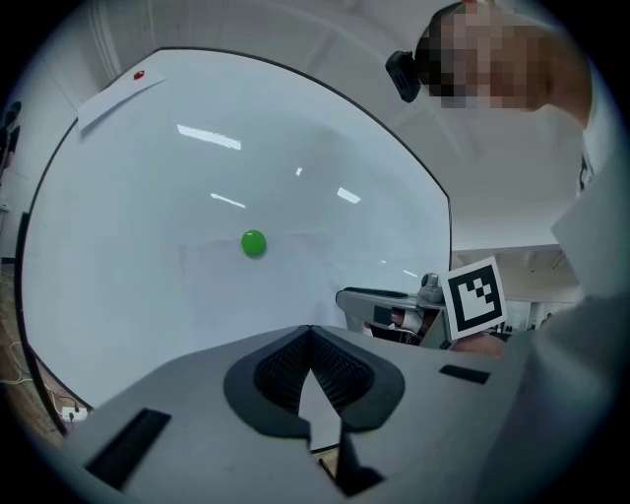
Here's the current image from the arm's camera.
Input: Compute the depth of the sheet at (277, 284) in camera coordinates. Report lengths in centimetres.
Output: 19.1
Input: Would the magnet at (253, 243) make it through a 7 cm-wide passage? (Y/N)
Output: Y
